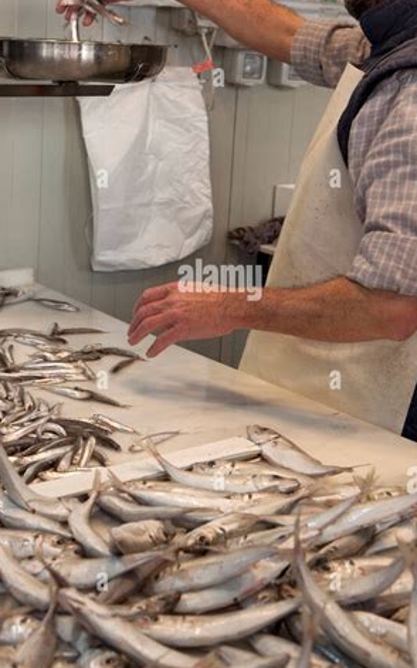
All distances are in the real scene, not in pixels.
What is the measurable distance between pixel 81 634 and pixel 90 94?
218 cm

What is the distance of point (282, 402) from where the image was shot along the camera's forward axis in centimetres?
260

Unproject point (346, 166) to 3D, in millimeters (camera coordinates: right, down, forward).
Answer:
(336, -407, 2660)

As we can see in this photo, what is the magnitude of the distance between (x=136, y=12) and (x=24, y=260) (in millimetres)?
955

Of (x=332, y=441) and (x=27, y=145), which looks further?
(x=27, y=145)

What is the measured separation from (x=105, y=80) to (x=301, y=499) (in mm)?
1686

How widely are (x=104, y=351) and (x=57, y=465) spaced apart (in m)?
0.80

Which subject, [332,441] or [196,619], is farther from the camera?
[332,441]

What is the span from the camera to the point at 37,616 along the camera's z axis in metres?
1.54

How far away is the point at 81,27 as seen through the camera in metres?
3.51

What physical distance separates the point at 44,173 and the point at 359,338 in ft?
5.88

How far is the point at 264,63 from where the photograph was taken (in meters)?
4.15

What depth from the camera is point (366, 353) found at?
2652 millimetres

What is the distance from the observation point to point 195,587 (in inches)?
62.4

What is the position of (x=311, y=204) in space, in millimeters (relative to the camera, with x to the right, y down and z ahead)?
(261, -327, 2774)

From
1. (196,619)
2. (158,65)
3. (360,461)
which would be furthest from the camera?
(158,65)

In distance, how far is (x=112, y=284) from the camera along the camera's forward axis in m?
4.06

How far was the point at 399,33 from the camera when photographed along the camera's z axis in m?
2.59

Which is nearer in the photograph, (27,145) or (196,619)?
(196,619)

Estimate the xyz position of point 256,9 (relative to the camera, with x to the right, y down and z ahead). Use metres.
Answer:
(0.14, -0.98, 3.29)

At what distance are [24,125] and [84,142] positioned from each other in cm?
21

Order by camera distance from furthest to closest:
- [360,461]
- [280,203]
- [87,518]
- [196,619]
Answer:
[280,203] > [360,461] > [87,518] > [196,619]

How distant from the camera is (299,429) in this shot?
7.92 feet
